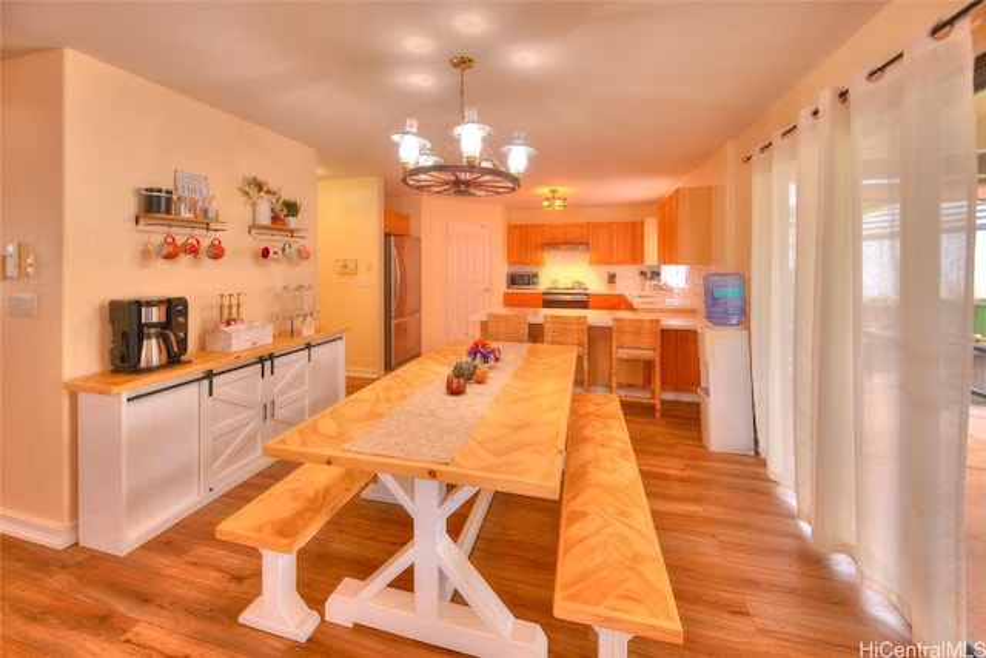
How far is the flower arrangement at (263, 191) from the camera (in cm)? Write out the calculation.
Edge pixels: (240, 189), (279, 189)
Real size ≈ 29.5 cm
Apparent size = 279 - 240 = 39 px
Focal length ≈ 430 px
Depth = focal length · real size / apparent size = 430 · 29.5 / 39 = 325.3 cm
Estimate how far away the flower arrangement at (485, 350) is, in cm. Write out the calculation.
Edge pixels: (466, 353), (501, 353)
Real size ≈ 21.0 cm
Apparent size = 501 - 466 = 35 px
Depth = focal length · real size / apparent size = 430 · 21.0 / 35 = 258.0 cm
